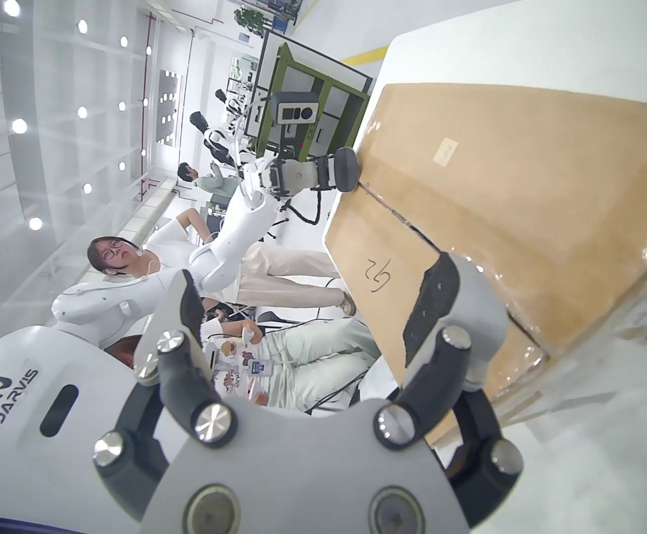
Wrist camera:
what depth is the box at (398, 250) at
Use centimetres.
24.0
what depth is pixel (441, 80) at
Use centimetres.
40.5
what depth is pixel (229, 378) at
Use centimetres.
104.0
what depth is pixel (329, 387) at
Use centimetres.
91.2
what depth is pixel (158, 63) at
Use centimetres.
510.1
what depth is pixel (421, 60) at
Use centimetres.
45.3
